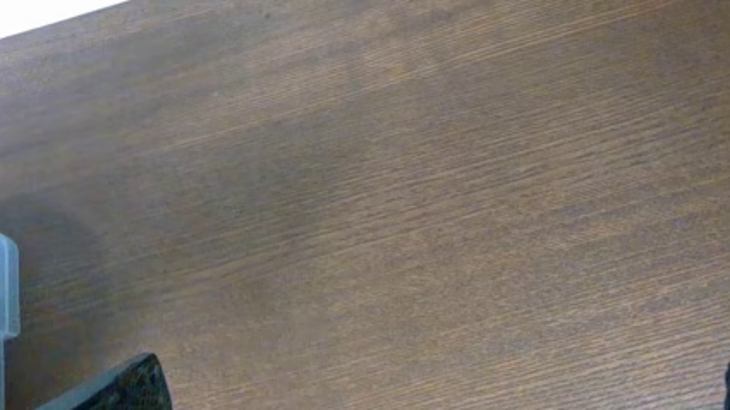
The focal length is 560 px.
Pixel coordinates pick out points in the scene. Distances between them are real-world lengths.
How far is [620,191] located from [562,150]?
0.043 metres

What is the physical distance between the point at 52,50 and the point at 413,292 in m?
0.347

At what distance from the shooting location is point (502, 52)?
367 millimetres

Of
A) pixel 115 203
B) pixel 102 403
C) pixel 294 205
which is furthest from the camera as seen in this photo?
pixel 115 203

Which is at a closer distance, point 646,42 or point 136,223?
point 646,42

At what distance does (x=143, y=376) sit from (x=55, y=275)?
33.2 cm

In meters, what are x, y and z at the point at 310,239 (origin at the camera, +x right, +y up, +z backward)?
(-0.032, -0.021, -0.351)

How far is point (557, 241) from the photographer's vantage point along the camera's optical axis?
12.36 inches

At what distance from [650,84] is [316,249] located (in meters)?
0.235

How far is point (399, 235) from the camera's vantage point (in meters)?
0.338

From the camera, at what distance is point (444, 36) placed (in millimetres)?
382

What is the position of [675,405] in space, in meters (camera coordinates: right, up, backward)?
(0.159, -0.103, -0.270)

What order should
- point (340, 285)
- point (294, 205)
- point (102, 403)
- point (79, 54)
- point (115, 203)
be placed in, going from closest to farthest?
1. point (102, 403)
2. point (340, 285)
3. point (294, 205)
4. point (115, 203)
5. point (79, 54)

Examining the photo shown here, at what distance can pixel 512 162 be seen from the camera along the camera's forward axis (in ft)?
1.106

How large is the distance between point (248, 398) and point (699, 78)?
33.5 centimetres

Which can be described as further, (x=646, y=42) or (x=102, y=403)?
(x=646, y=42)

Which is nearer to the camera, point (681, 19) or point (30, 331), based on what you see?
point (681, 19)

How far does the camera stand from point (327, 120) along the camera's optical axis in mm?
379

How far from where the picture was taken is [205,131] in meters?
0.398

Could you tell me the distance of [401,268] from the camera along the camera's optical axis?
331 millimetres

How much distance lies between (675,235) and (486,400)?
14.1 centimetres

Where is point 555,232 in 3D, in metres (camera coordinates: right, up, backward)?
(0.112, -0.016, -0.316)

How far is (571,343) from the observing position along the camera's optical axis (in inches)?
11.54
